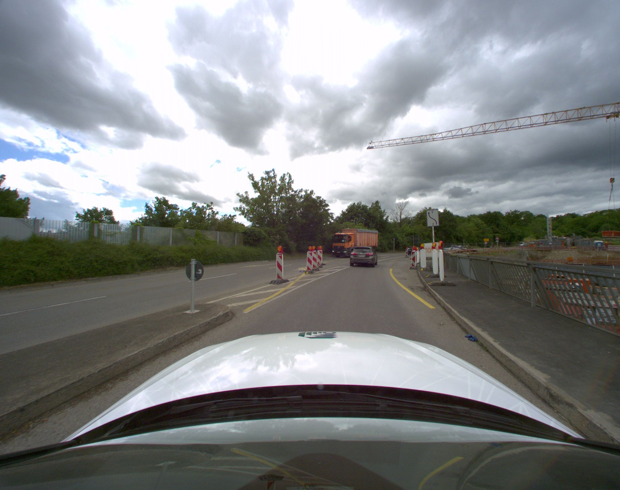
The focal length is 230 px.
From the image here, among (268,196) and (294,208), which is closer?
(268,196)

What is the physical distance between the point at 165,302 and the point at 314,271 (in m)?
8.20

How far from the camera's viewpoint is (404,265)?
1797 cm

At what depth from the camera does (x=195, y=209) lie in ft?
60.4

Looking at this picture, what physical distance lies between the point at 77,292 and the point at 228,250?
10.6m

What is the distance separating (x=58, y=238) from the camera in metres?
10.4

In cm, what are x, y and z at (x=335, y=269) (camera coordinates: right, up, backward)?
(130, -157, -1444)

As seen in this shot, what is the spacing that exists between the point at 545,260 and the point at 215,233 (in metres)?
19.2

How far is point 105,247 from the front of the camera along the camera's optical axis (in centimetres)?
1148

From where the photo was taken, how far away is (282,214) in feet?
93.0

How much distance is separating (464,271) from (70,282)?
16.8 meters

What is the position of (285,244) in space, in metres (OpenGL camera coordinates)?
(-3.35, -0.06, -27.46)

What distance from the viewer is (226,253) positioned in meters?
17.9

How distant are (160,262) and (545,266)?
15.9 meters

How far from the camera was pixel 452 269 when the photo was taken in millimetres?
13131

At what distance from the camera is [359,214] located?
49745 millimetres

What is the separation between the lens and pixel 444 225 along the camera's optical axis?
60.6 m

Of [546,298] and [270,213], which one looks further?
[270,213]

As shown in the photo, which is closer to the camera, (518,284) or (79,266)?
(518,284)

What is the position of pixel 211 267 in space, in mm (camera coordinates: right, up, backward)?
(-6837, -1566, -15351)

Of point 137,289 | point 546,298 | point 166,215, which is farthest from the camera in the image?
point 166,215

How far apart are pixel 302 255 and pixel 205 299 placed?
23.5 metres

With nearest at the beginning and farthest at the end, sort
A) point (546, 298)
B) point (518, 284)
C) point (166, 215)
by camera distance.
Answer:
point (546, 298), point (518, 284), point (166, 215)
